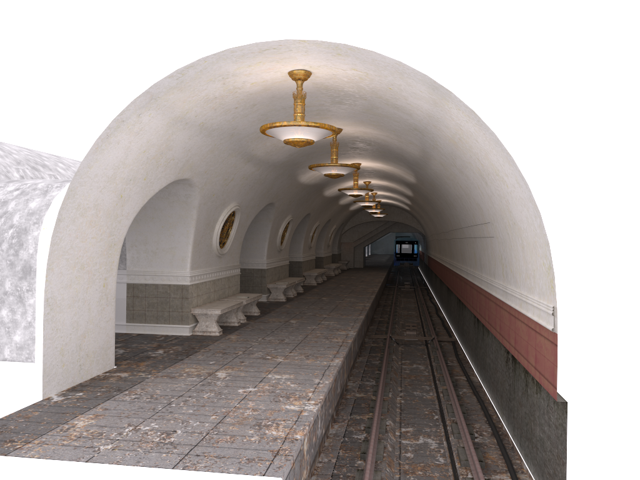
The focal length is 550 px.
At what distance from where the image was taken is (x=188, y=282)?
34.9 feet

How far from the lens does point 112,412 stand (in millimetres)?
5911

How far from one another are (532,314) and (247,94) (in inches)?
184

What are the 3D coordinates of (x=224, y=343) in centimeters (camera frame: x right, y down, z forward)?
(-171, 184, 988)

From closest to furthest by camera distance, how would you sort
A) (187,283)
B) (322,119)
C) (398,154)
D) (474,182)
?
(474,182)
(322,119)
(187,283)
(398,154)

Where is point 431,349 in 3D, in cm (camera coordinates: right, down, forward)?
(297, 292, 1474)

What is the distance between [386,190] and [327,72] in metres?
16.3

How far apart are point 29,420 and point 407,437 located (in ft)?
17.4

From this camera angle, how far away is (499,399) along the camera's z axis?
30.7 feet

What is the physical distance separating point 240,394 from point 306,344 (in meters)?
3.31

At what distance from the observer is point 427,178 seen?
13092 mm

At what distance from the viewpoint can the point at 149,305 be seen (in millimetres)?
10763

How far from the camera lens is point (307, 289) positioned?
20.6 metres

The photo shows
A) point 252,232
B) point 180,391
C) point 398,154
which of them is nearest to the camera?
point 180,391

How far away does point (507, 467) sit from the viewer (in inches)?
276

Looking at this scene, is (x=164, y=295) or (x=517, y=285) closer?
(x=517, y=285)

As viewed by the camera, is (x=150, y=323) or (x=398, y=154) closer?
(x=150, y=323)

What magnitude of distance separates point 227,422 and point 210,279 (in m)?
6.32

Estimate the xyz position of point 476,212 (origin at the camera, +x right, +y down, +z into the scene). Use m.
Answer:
(2.75, -0.48, 9.74)

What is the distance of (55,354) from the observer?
6.59 metres

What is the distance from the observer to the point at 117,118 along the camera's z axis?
6.28m

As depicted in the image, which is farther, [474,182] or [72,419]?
[474,182]

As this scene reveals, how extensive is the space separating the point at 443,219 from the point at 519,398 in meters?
9.51
